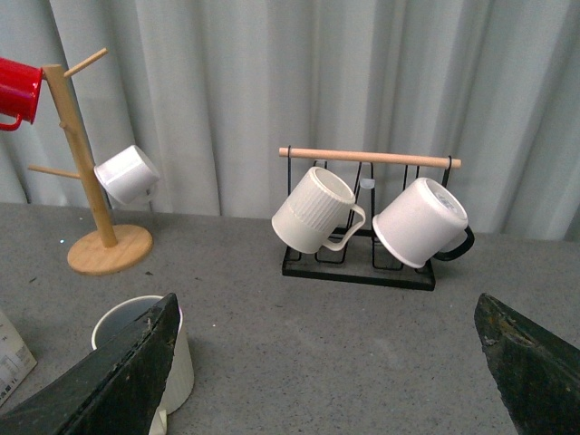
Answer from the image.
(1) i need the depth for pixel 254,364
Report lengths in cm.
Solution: 40.9
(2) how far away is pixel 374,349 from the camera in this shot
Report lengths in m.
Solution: 0.428
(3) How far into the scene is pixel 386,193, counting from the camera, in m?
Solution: 0.601
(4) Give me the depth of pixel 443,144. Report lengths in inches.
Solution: 23.4
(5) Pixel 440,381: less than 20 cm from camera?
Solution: no
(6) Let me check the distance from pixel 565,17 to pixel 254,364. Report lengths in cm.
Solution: 59.8
